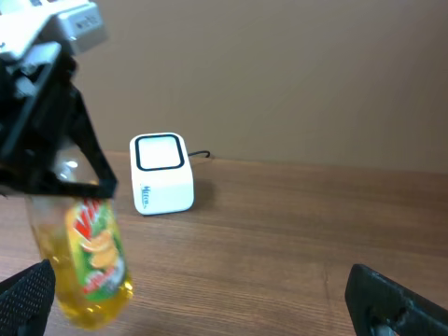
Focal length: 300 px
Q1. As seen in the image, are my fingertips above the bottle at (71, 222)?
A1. No.

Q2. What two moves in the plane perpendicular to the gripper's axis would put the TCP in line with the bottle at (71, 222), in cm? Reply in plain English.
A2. Move the gripper 8 cm left and 3 cm down.

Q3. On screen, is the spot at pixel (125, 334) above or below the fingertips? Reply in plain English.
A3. The spot at pixel (125, 334) appears below the fingertips in the 2D image.

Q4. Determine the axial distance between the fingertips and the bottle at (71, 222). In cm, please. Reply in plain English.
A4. Approx. 8 cm.

